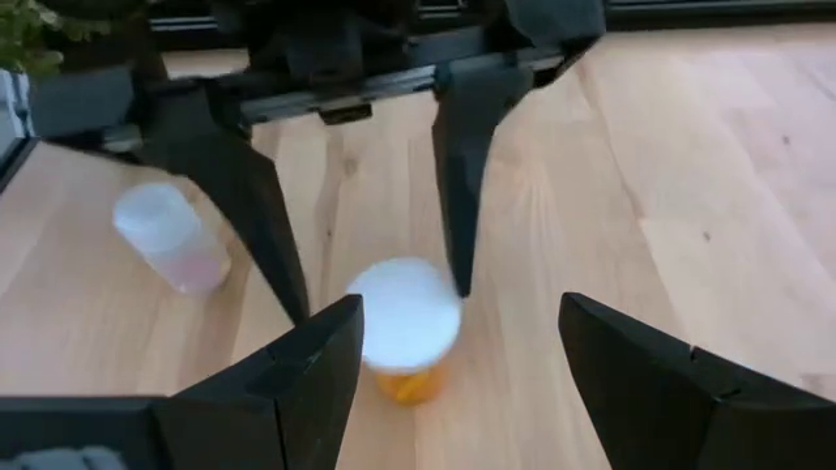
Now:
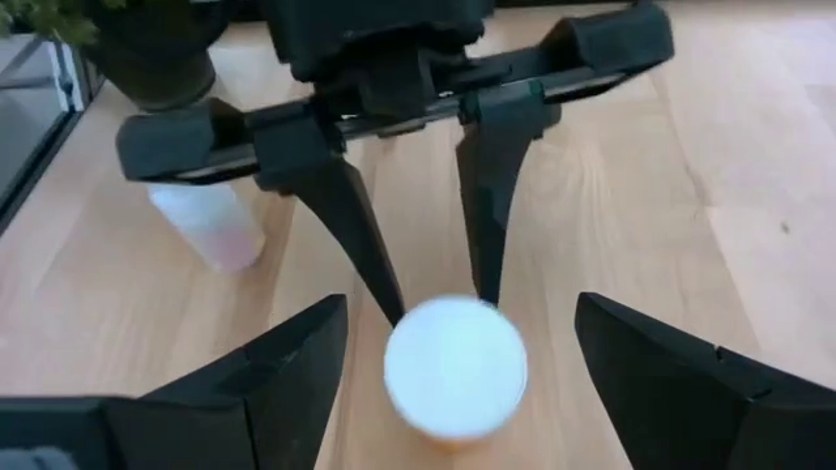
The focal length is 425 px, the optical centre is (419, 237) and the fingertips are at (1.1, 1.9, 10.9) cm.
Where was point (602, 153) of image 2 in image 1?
[548, 171]
